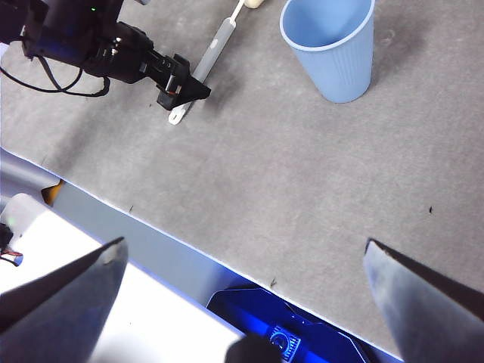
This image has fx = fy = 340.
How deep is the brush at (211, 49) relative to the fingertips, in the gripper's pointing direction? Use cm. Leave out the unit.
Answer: 39.5
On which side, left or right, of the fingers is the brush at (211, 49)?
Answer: left
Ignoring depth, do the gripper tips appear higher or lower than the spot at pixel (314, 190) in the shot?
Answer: lower
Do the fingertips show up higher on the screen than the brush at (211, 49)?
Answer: no
